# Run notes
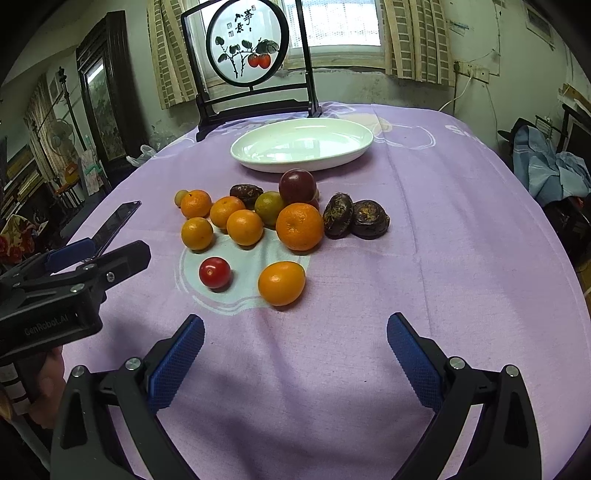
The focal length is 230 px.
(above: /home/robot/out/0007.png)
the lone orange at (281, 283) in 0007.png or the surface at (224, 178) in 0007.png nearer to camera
The lone orange at (281, 283) in 0007.png.

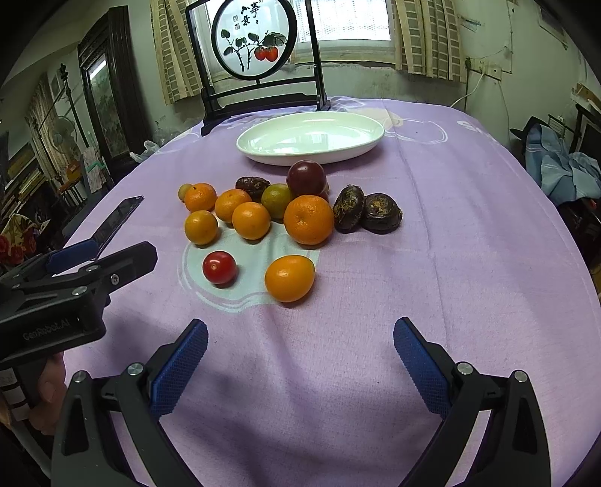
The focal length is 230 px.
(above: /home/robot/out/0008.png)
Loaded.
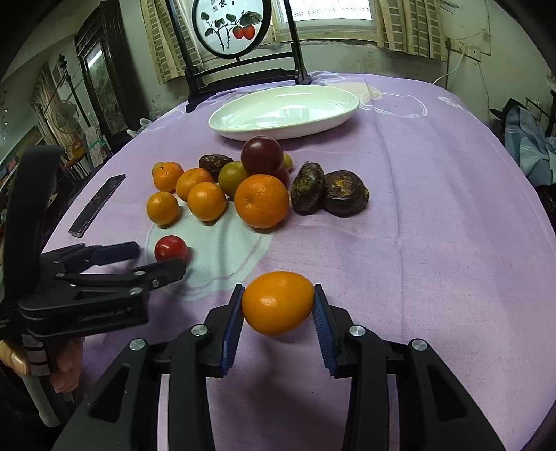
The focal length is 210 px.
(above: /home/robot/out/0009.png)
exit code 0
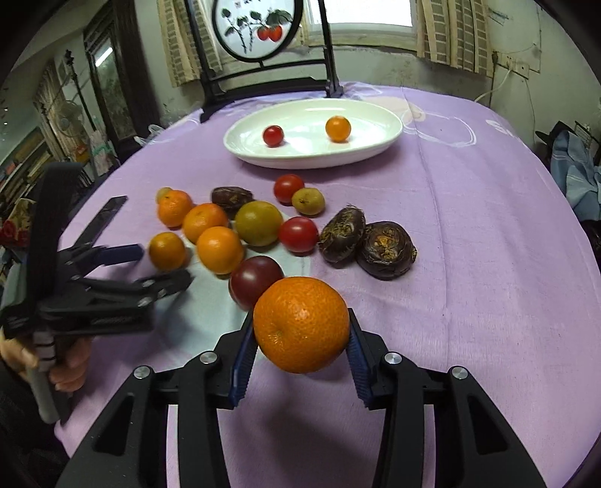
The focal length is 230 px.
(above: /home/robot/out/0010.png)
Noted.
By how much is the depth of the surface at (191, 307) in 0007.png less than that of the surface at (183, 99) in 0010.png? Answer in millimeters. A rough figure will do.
944 mm.

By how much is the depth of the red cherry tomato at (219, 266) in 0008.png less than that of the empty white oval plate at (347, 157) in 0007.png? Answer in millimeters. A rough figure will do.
114 mm.

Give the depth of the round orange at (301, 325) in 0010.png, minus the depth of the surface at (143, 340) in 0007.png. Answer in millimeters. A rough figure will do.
-84 mm.

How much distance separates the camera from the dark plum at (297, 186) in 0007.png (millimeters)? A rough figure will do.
Approx. 217 mm.

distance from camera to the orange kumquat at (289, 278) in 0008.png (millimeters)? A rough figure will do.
Approx. 162 mm.

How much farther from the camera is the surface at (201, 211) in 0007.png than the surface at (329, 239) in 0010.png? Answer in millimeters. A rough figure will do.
124 mm.

